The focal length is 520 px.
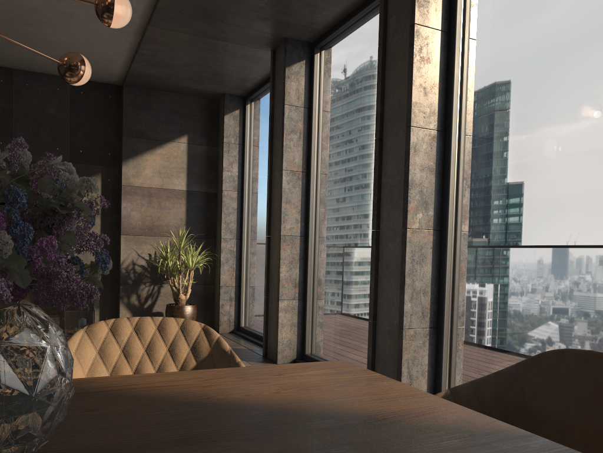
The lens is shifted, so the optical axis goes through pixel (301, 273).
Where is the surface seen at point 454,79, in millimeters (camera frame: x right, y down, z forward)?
(917, -1164, 3119)

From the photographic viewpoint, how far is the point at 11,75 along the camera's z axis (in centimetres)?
594

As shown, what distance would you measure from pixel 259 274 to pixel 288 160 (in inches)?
68.7

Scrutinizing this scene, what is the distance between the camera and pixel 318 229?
479 centimetres

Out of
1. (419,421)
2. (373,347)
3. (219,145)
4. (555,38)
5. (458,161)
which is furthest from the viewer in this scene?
(219,145)

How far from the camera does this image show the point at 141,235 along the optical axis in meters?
6.45

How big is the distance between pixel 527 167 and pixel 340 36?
8.09 ft

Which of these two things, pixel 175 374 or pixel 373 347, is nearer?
pixel 175 374

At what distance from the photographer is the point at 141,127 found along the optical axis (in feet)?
21.0

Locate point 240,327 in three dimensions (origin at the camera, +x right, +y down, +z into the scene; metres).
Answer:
(-0.78, 0.67, 6.63)

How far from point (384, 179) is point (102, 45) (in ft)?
11.6

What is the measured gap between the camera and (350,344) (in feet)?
13.9

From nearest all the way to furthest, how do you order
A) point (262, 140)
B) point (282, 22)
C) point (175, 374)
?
point (175, 374)
point (282, 22)
point (262, 140)

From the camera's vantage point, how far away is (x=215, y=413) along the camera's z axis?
0.84 metres

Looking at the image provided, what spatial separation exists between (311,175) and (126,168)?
2.70 m

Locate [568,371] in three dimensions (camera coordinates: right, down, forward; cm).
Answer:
(61, 22, 119)

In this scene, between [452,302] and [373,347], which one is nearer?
[452,302]

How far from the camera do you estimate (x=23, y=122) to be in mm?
6014

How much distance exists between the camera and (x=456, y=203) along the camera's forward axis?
314 centimetres

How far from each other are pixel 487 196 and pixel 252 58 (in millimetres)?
3341

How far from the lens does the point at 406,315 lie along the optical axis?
3122 millimetres

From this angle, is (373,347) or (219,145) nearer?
(373,347)

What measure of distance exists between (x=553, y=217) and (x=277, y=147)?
3024mm
